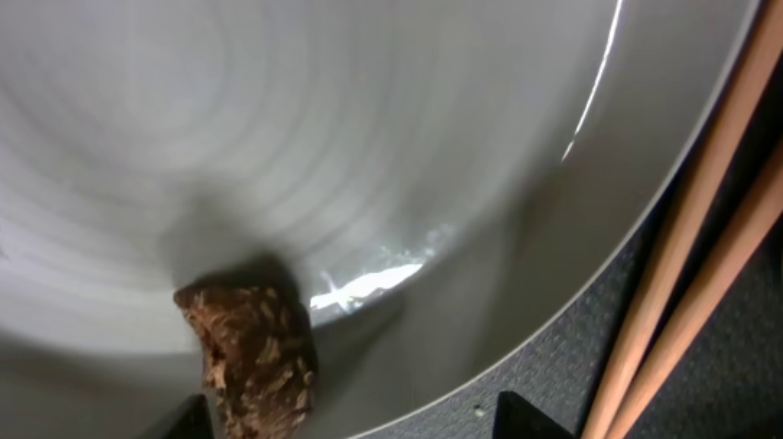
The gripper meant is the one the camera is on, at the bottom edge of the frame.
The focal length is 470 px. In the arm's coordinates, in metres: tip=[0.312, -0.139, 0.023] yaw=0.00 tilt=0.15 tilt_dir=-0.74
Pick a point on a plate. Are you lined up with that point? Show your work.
Plate: at (415, 142)
Going straight down, the gripper lands at: (342, 330)
Offset right in the image ≈ 0.014 m
Offset up in the image ≈ 0.048 m
Image right, in the arm's axes = (cos(yaw), sin(yaw)) = (cos(0.00), sin(0.00)) = (1.000, 0.000)
Image up, in the arm's axes = (-sin(yaw), cos(yaw)) = (0.000, 1.000)
Move = offset right · image right + offset up · image up = 0.014 · (1.000, 0.000) + 0.048 · (0.000, 1.000) = (0.014, 0.048) m
Goal = tip + move = (0.312, -0.139) + (0.014, 0.048) = (0.326, -0.091) m
Distance to move = √(0.014² + 0.048²) = 0.050 m
Lined up (within 0.02 m)? 0.050 ≥ 0.02, so no
